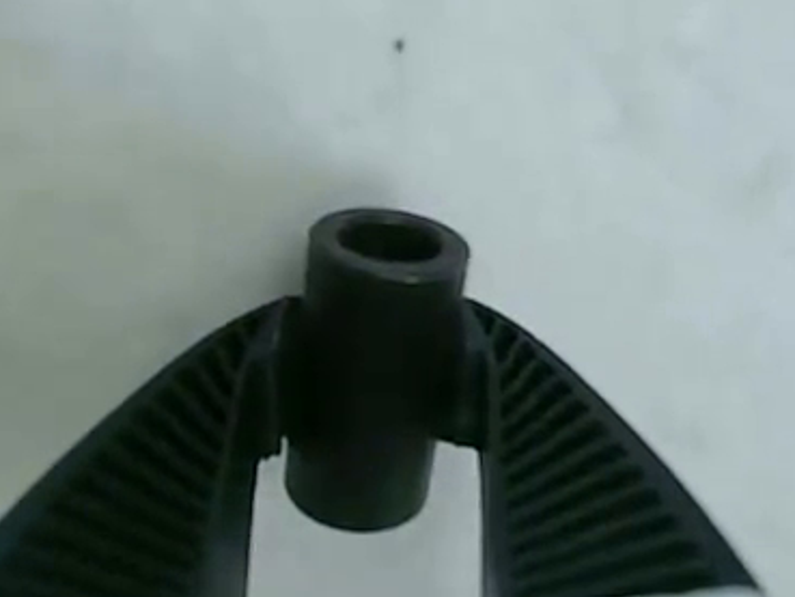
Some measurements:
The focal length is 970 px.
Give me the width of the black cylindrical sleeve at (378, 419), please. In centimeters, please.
1.9cm
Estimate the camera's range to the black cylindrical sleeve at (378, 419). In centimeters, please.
11.5cm
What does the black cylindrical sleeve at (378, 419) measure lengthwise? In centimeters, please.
4.0cm
